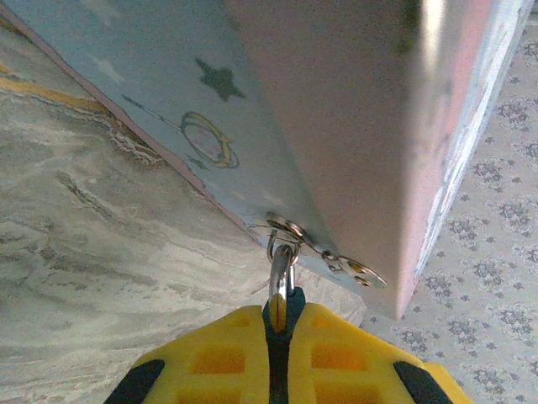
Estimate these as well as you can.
Determine, in the wrist camera frame, whether the TCP must shift up or down to point straight at the padlock at (281, 295).
Up

